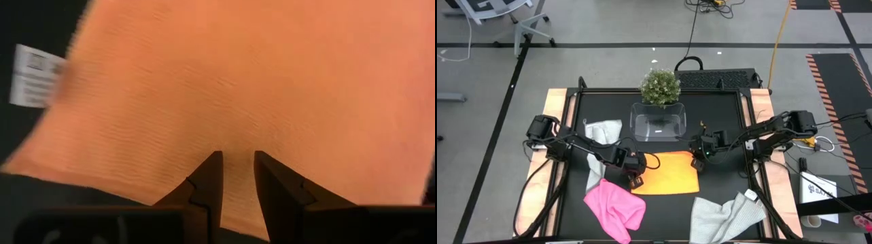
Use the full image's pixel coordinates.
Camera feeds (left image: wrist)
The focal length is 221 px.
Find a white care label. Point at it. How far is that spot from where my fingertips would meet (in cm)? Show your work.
Where the fingertips would meet: at (239, 162), depth ≈ 11.0 cm
White care label: at (34, 76), depth ≈ 10.4 cm
Ahead = object depth - fingertip depth = 10.4 - 11.0 = -0.6 cm
Right of the fingertips ≈ -9.9 cm
Down from the fingertips ≈ -4.2 cm
Straight-line distance = sqrt(ahead^2 + right^2 + down^2) = sqrt((-0.6)^2 + (-9.9)^2 + (-4.2)^2) = 10.8 cm
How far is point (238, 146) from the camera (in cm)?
11.4
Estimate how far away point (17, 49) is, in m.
0.104
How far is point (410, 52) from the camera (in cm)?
13.3
